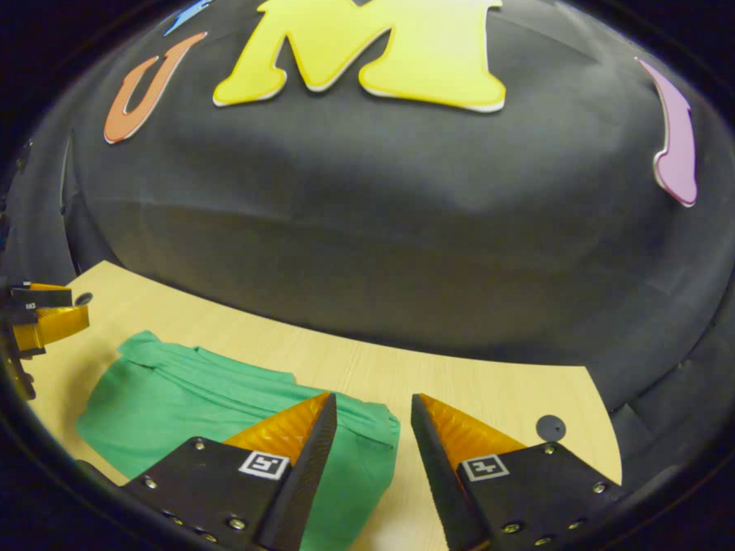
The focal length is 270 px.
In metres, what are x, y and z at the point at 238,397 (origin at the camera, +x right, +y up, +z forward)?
(-0.150, -0.157, 0.243)

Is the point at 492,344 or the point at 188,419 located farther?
the point at 492,344

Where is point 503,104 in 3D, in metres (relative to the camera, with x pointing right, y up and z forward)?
(0.135, 0.199, 0.183)

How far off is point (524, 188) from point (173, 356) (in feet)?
1.547

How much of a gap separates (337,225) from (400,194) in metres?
0.078

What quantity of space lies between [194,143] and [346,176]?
0.234 metres

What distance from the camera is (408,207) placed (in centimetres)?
25.5

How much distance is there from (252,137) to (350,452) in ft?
1.306

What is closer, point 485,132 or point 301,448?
point 301,448

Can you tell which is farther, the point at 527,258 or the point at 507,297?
the point at 507,297

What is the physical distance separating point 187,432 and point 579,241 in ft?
1.641

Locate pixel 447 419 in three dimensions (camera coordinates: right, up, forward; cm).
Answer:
(3.8, -7.8, 10.3)

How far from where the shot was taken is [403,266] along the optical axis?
11.59 inches

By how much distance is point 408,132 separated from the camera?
220 millimetres

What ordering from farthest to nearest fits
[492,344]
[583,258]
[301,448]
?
1. [492,344]
2. [583,258]
3. [301,448]

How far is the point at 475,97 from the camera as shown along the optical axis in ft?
0.614

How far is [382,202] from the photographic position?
0.844 ft

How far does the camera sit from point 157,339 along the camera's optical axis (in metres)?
0.277

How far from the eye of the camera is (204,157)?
26.4cm

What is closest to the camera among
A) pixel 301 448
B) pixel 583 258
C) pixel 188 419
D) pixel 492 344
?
pixel 301 448

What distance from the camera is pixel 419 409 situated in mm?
120

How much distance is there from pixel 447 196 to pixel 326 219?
0.131 meters

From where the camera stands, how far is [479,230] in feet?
0.828
